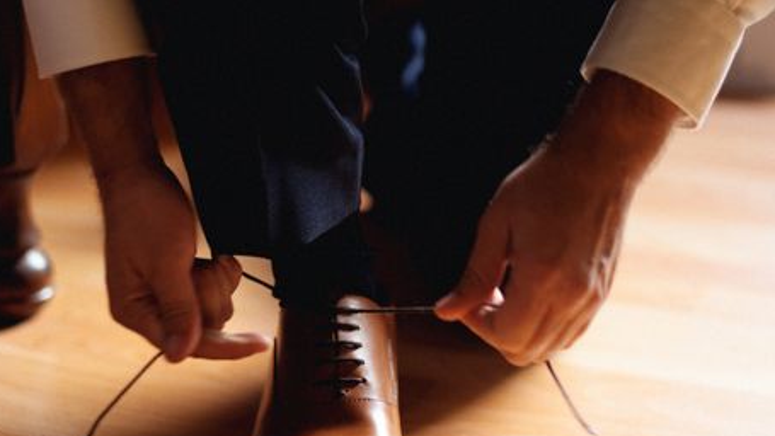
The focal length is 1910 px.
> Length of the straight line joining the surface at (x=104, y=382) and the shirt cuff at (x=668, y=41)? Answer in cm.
They're about 57.9 cm apart.
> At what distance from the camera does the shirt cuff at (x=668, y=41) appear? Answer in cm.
Its depth is about 121.6 cm.
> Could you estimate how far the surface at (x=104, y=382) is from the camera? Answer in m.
It's 1.559 m away.
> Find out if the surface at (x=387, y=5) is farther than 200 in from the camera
No
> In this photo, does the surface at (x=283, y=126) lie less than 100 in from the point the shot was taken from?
Yes
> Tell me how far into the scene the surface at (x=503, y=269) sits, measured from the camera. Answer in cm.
Roughly 125.8 cm.
